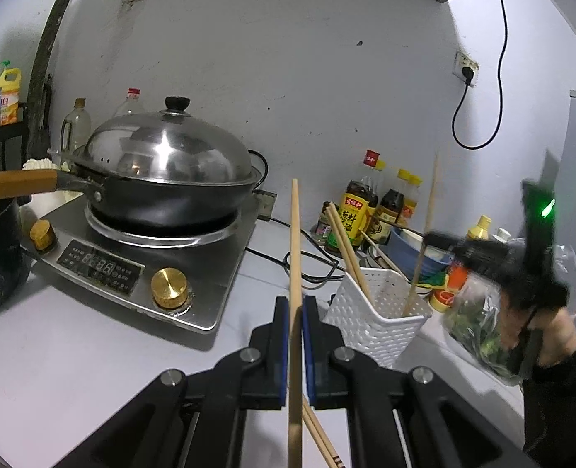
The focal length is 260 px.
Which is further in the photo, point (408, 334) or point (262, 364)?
point (408, 334)

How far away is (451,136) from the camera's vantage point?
1.965 feet

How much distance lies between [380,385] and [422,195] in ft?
2.407

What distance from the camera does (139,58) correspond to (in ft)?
1.632

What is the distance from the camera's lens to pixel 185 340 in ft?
0.919

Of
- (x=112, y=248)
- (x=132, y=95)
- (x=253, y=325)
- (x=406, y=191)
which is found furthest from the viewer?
(x=406, y=191)

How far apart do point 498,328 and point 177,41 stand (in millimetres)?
997

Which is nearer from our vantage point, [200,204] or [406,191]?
[200,204]

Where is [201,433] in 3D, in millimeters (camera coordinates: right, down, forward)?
(-22, 49, 46)

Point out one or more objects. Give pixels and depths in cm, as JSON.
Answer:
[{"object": "induction cooker", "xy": [137, 271], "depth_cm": 25.7}, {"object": "lidded wok", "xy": [163, 179], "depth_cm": 25.4}, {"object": "wooden chopstick", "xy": [295, 246], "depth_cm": 16.3}, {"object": "white perforated utensil basket", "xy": [378, 320], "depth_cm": 24.2}]

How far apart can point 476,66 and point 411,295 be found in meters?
0.751

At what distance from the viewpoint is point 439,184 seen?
660mm

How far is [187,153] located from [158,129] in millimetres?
57

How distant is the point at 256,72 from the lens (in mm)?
543

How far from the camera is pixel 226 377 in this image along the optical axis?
0.222 ft

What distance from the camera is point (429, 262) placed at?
46.6 centimetres

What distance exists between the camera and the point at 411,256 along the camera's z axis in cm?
48.4

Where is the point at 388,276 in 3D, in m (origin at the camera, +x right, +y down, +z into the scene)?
(0.148, 0.062, 0.349)
